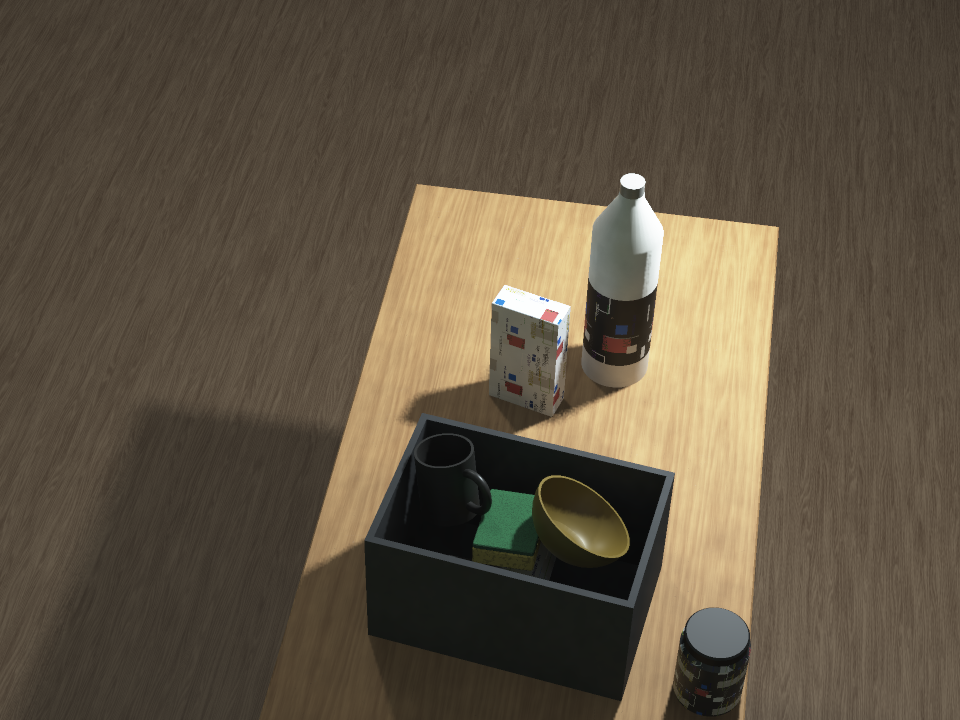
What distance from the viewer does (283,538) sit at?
3184 millimetres

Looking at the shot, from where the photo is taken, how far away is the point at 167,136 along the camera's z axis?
13.038 feet

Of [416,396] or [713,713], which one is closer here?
[713,713]

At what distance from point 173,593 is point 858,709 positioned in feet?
3.78

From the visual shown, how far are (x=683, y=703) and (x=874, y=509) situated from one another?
52.13 inches

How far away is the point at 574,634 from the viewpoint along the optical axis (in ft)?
6.50

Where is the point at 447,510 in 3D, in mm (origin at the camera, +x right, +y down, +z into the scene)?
(-37, 169, 2053)

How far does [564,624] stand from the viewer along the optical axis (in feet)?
6.48

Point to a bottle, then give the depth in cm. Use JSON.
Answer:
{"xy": [622, 288], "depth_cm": 226.4}

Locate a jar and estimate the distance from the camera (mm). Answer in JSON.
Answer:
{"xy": [712, 662], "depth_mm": 1957}

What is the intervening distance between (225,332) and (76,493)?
472 millimetres

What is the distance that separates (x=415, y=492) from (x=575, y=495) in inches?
7.73

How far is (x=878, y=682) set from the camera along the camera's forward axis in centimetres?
299.3

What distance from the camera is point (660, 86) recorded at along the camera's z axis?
13.574 feet

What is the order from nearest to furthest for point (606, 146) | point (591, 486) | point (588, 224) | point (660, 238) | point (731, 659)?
point (731, 659), point (591, 486), point (660, 238), point (588, 224), point (606, 146)

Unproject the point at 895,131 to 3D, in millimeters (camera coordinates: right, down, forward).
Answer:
(919, -505, 4036)

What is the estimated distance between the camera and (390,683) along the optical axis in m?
2.05

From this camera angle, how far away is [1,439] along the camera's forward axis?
333.5 cm

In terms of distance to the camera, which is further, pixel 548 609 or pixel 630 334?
pixel 630 334
